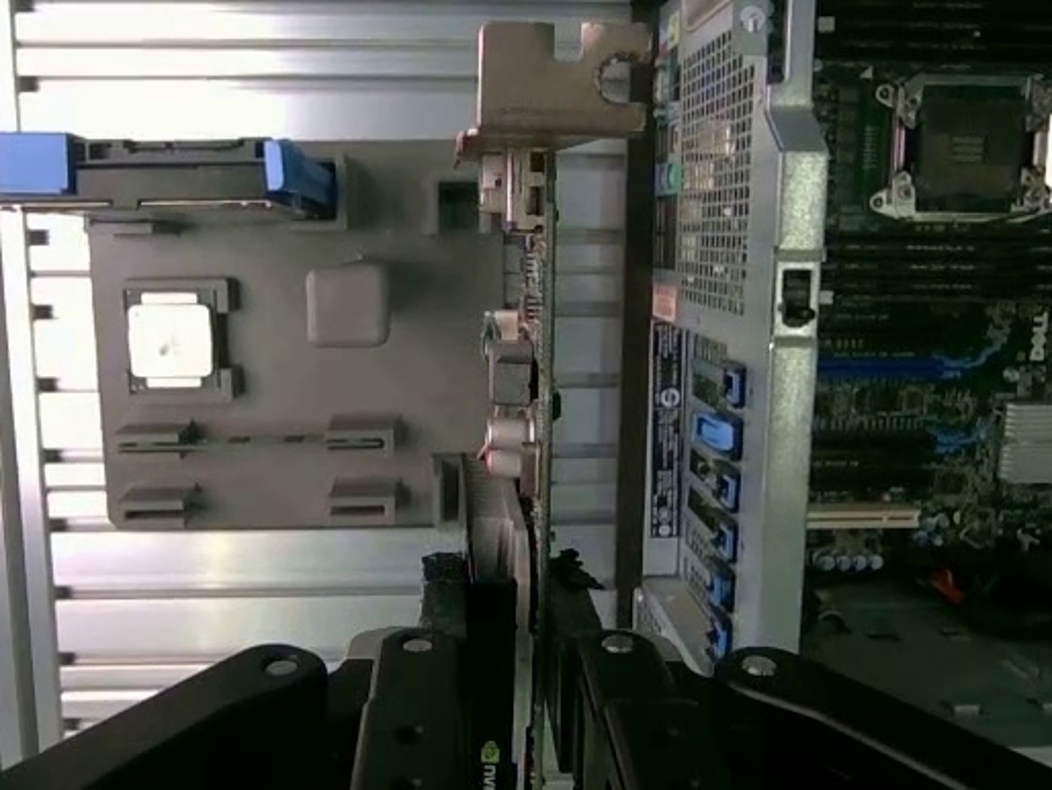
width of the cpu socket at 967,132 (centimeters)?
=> 8.2 cm
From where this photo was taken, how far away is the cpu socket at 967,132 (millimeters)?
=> 418 mm
